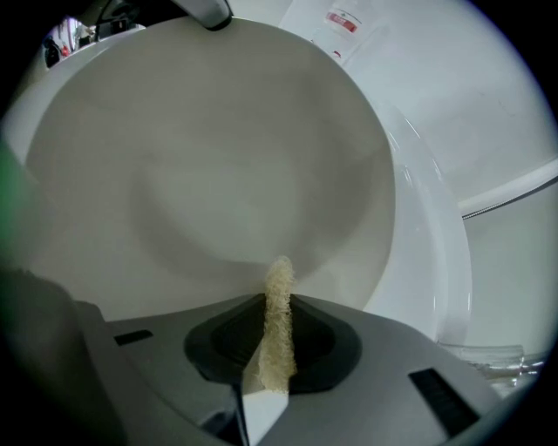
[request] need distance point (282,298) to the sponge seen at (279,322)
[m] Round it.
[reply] approx. 0.02 m
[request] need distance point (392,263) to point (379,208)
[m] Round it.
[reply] approx. 0.05 m
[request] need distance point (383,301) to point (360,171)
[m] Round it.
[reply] approx. 0.13 m
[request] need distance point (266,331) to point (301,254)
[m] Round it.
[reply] approx. 0.08 m
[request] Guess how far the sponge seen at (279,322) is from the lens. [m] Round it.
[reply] approx. 0.09 m
